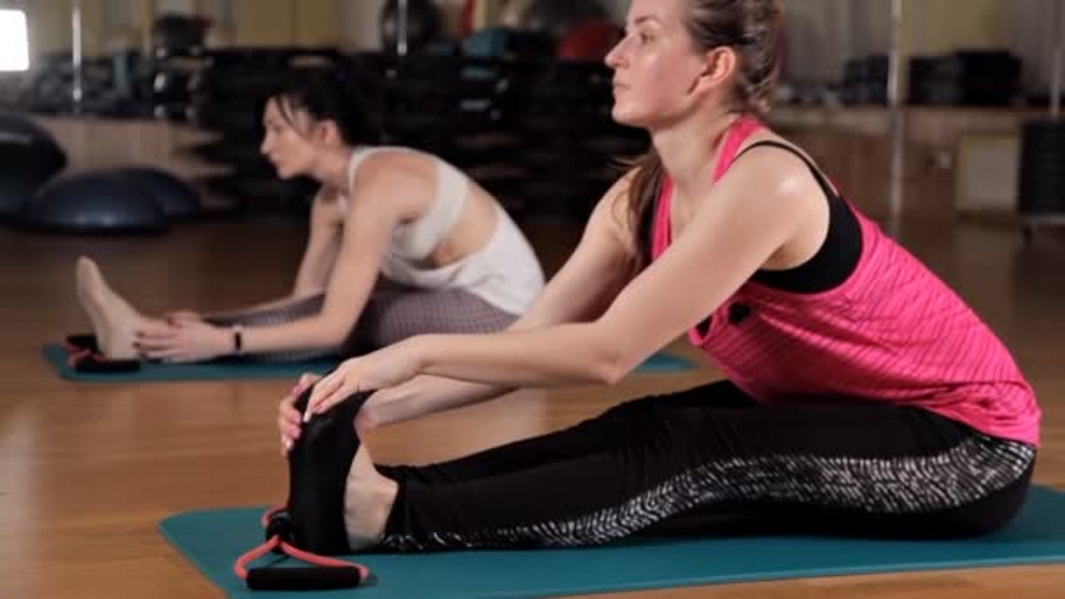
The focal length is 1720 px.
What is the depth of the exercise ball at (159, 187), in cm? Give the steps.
Opposite edges: (117, 169), (201, 209)
Real size ≈ 41.3 cm
Size in pixels = √((201 − 117)² + (209 − 169)²) = 93 px
Distance from the camera = focal length × real size ÷ size in pixels = 1720 × 41.3 ÷ 93 = 763.8 cm
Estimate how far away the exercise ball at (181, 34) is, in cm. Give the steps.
Opposite edges: (152, 29), (209, 29)
Real size ≈ 30.9 cm
Size in pixels = 209 − 152 = 57 px
Distance from the camera = focal length × real size ÷ size in pixels = 1720 × 30.9 ÷ 57 = 932.4 cm
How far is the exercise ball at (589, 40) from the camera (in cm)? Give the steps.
Opposite edges: (560, 40), (618, 40)
Real size ≈ 29.7 cm
Size in pixels = 618 − 560 = 58 px
Distance from the camera = focal length × real size ÷ size in pixels = 1720 × 29.7 ÷ 58 = 880.8 cm
